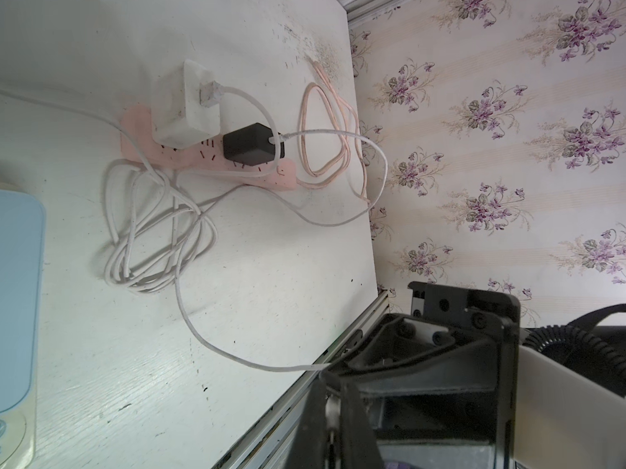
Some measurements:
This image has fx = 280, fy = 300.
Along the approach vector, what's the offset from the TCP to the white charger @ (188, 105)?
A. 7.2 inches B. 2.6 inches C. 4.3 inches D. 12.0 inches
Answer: A.
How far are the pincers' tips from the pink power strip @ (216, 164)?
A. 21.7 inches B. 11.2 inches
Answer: B.
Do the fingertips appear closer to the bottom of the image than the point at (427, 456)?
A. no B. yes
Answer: A.
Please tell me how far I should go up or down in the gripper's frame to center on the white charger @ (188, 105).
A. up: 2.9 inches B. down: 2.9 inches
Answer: A.
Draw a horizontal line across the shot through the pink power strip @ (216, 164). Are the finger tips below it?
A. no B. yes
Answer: B.
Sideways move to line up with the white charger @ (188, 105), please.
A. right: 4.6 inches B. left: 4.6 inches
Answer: B.
